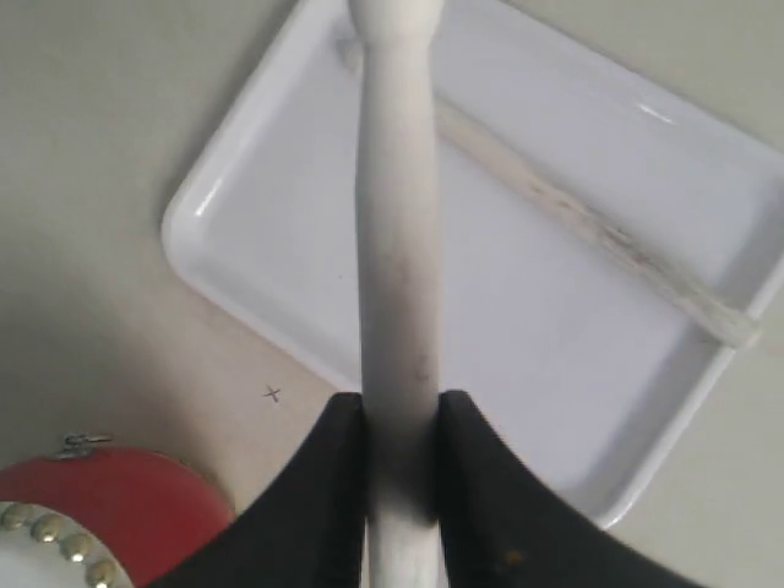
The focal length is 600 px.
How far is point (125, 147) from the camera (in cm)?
32.5
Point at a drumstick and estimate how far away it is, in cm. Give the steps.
Pixel: (676, 284)
Edge pixels: (582, 238), (601, 212)
Apparent size = √((601 − 582)² + (238 − 212)²) = 32 px
Actual size ≈ 1.5 cm
Distance = focal length × actual size / apparent size = 600 × 1.5 / 32 = 28.1 cm
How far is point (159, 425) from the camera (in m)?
0.31
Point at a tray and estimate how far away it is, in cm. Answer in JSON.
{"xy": [586, 370], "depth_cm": 28.1}
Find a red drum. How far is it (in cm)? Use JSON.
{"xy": [120, 513], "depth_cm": 22.6}
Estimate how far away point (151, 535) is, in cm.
22.9
